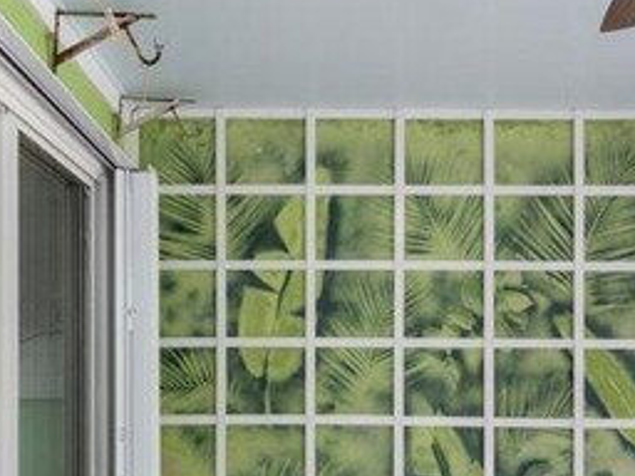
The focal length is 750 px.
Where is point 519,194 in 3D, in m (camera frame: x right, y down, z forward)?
(0.80, -0.16, 3.00)

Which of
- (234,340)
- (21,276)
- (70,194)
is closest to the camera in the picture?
(21,276)

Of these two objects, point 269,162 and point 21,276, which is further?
point 269,162

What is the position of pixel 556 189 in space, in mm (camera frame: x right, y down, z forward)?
(948, -178, 2991)

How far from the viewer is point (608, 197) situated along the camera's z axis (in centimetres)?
298

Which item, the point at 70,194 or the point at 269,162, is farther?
the point at 269,162

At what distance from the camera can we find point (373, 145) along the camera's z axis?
10.0 feet

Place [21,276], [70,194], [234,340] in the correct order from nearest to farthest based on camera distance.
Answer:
[21,276] < [70,194] < [234,340]

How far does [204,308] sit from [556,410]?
57.0 inches

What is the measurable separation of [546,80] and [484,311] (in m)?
0.87

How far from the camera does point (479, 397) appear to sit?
9.45 ft

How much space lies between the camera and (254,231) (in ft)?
9.90

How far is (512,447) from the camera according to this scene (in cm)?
285

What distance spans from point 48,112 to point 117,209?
1.87ft

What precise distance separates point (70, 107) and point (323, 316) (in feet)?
4.10

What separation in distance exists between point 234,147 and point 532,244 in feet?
4.07

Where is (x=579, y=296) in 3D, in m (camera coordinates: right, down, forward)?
(1.03, 0.24, 2.92)

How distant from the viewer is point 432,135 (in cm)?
305

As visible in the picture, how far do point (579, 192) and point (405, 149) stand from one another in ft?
2.31

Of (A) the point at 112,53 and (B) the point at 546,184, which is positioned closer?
(A) the point at 112,53

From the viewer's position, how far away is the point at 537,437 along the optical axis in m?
2.85

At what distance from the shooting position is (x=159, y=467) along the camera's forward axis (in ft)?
9.16

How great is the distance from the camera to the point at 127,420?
100.0 inches
